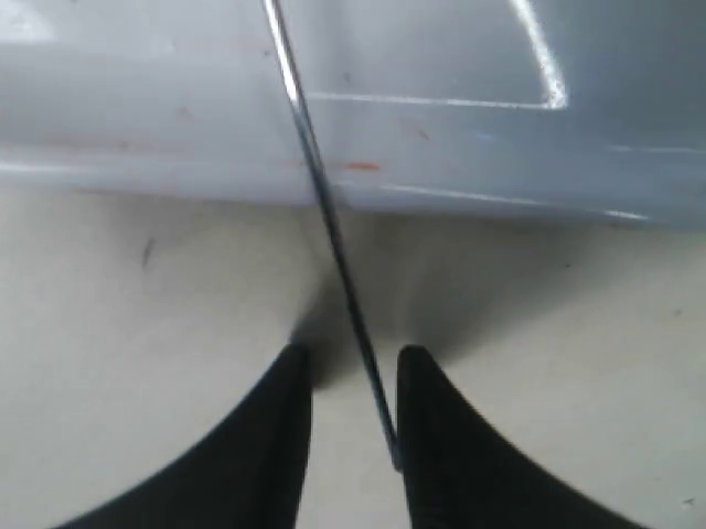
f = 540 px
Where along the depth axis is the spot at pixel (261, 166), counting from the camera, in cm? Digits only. 9.1
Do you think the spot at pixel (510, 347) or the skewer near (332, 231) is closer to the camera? skewer near (332, 231)
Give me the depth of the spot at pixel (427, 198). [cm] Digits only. 10.3
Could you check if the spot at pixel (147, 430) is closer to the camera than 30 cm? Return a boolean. true
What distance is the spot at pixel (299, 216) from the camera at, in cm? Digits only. 10.6
